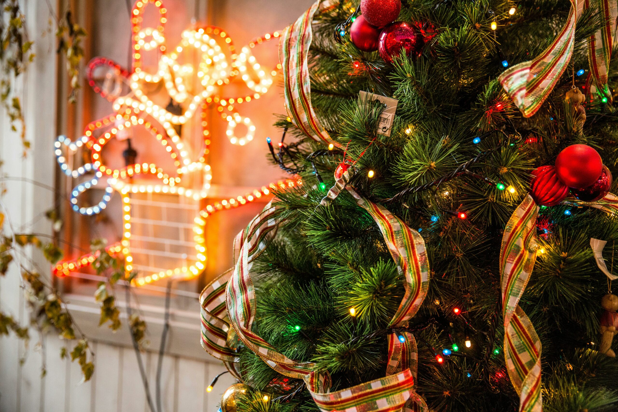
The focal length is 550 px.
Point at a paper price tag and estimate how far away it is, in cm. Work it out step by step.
Pixel: (384, 114)
Endpoints: (361, 90), (392, 129)
Apparent size = √((392 - 361)² + (129 - 90)²) = 50 px
Physical size ≈ 6.6 cm
Distance = focal length × physical size / apparent size = 550 × 6.6 / 50 = 72.6 cm
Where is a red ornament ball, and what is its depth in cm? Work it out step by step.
Pixel: (400, 41)
Endpoints: (379, 44), (424, 39)
Apparent size = √((424 - 379)² + (44 - 39)²) = 45 px
Physical size ≈ 6.0 cm
Distance = focal length × physical size / apparent size = 550 × 6.0 / 45 = 73.3 cm
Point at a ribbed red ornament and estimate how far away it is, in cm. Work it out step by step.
Pixel: (547, 186)
Endpoints: (537, 168), (556, 204)
Apparent size = √((556 - 537)² + (204 - 168)²) = 41 px
Physical size ≈ 5.0 cm
Distance = focal length × physical size / apparent size = 550 × 5.0 / 41 = 67.1 cm
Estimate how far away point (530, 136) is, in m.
0.76
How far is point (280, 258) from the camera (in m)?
0.89
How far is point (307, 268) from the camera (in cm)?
88.2
